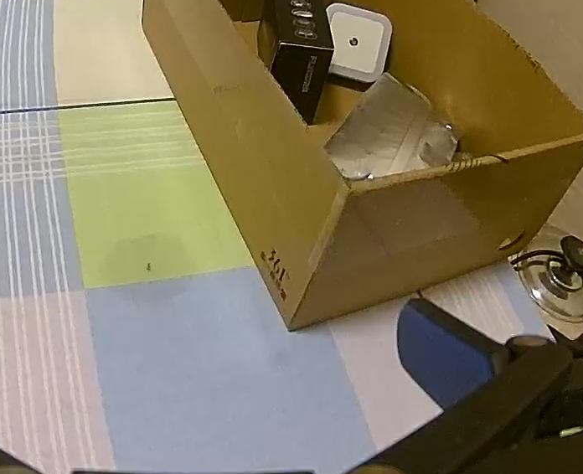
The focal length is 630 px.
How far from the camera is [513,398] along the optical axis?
84 mm

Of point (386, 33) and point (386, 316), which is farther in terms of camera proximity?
point (386, 33)

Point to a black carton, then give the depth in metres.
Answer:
(298, 40), 0.454 metres

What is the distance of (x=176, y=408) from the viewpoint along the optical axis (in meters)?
0.342

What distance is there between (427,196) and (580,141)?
0.418 feet

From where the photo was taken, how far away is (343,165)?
0.378 m

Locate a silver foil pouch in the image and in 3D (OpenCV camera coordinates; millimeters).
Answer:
(386, 132), at (64, -68, 410)

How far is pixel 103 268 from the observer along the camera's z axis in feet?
1.270

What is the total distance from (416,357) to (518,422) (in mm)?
54

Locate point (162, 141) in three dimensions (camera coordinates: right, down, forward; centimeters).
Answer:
(-9.8, -7.3, 47.1)

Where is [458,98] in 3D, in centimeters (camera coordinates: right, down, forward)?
(14.2, -11.2, 50.4)

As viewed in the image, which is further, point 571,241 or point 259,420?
point 571,241

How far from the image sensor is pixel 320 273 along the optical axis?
345mm

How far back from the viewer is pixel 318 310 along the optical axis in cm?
38.6

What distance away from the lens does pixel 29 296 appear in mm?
361

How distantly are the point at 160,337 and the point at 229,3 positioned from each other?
1.144 ft

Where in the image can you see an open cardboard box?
(235, 90)

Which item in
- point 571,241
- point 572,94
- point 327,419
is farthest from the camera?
point 572,94

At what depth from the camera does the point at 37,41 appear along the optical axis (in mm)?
507

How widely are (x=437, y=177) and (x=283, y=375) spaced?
148mm
